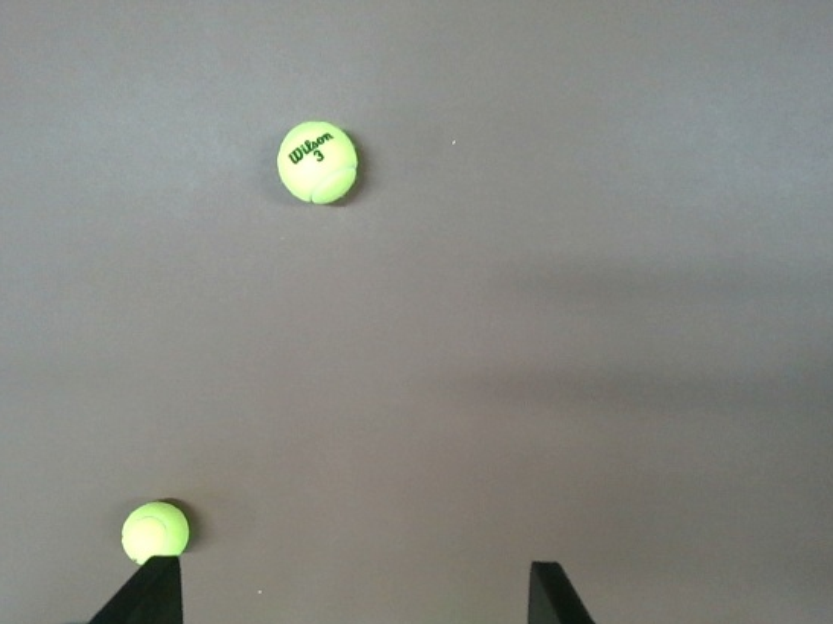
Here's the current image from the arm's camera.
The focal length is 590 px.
How far is the ball at (315, 159) from where the picture was taken? Round it. roughly 0.49 m
How much is the width of the ball at (315, 159)? Round it. roughly 0.07 m
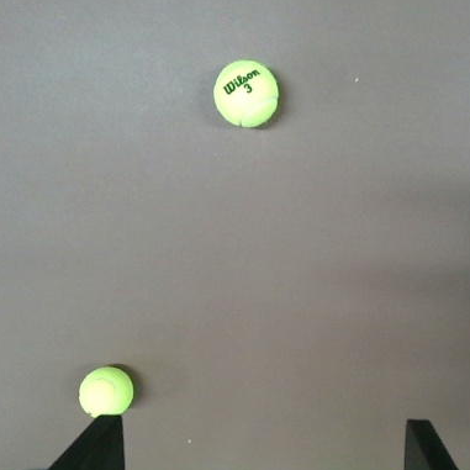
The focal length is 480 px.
How far is the ball at (246, 86) from where the picture was taken? Round it. roughly 0.49 m
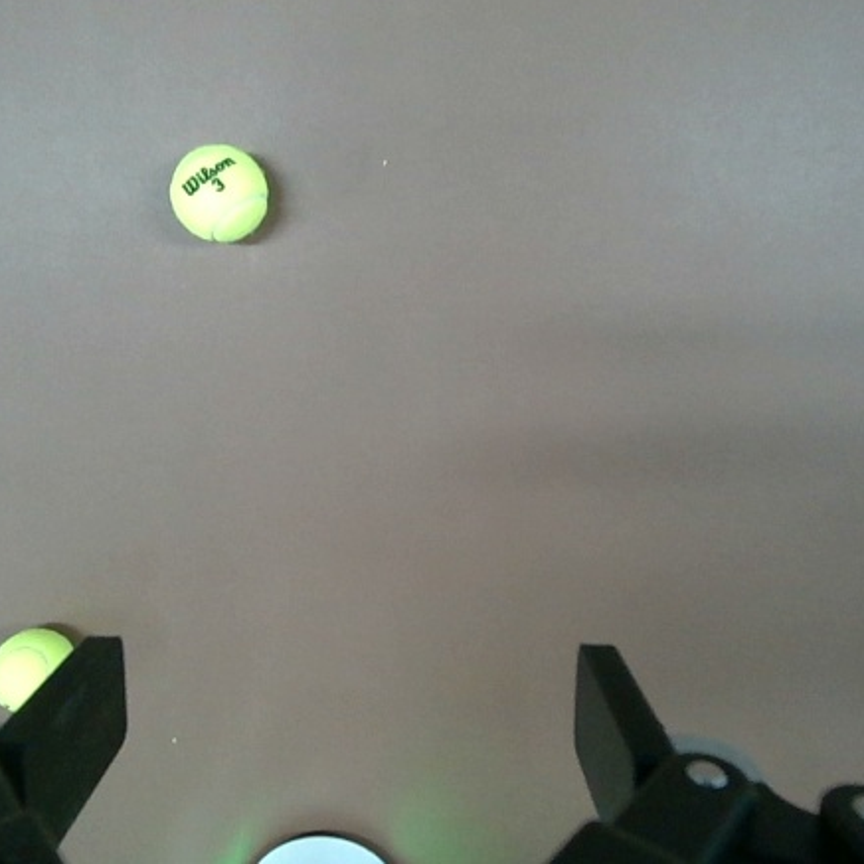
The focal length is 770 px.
How far is the ball at (220, 192) from where the picture was taken? Round it. roughly 0.53 m
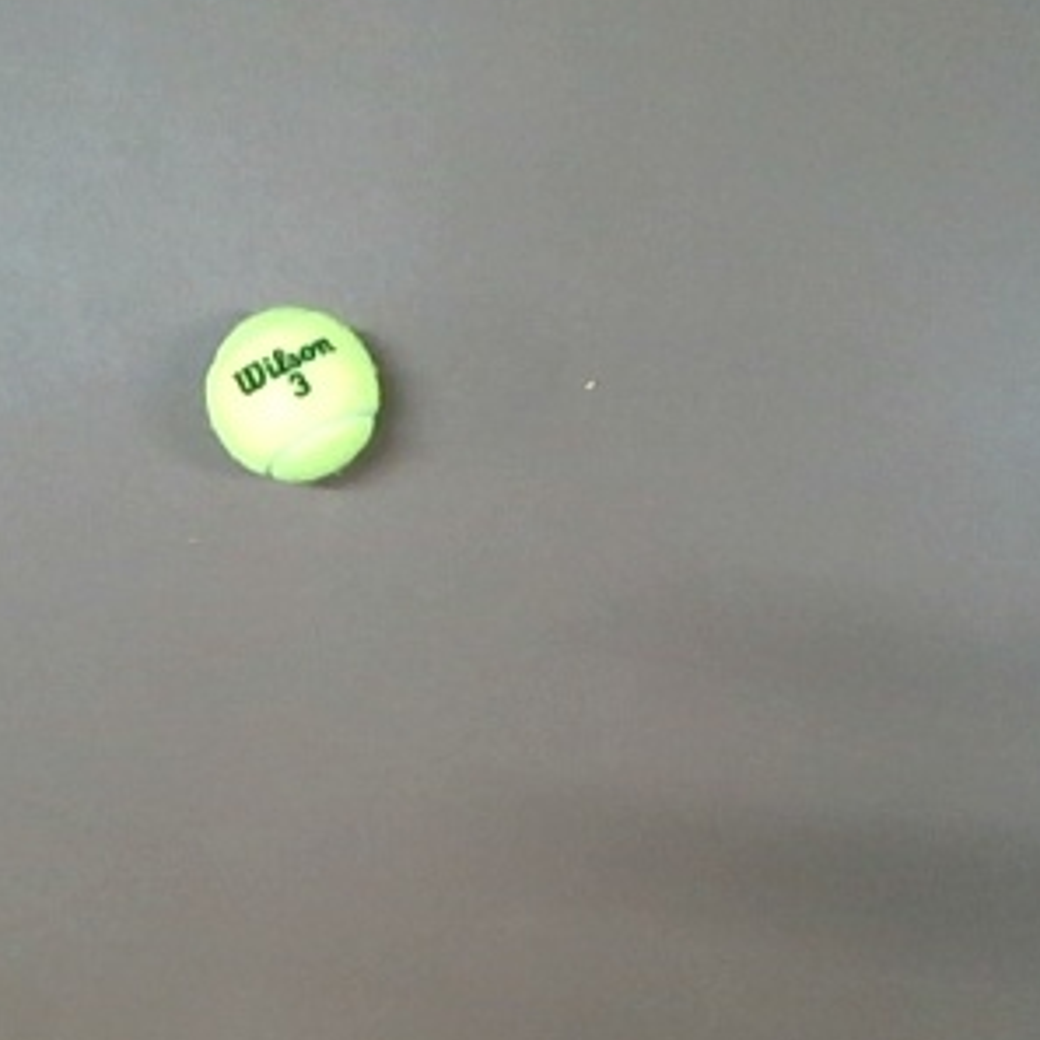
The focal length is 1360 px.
How far is the ball at (292, 390) from where the picture was taken? Round it. roughly 0.52 m
